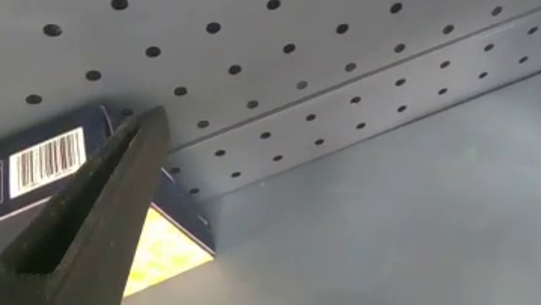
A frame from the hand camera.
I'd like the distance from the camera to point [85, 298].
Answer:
Around 87 mm.
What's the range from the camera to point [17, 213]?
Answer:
Around 188 mm.
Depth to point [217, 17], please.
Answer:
Around 197 mm.
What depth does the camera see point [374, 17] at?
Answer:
Around 217 mm.
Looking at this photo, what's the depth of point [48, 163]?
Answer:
Around 196 mm.
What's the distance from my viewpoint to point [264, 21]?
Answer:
Around 205 mm.
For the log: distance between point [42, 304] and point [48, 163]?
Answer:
Around 132 mm.
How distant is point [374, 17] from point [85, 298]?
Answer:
Around 173 mm.
